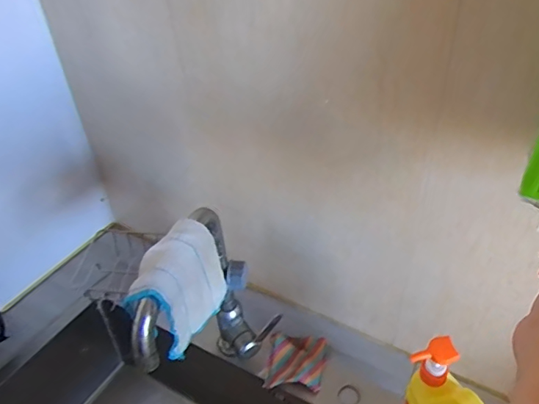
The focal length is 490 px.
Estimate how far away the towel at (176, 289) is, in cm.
56.0
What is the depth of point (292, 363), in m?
0.78
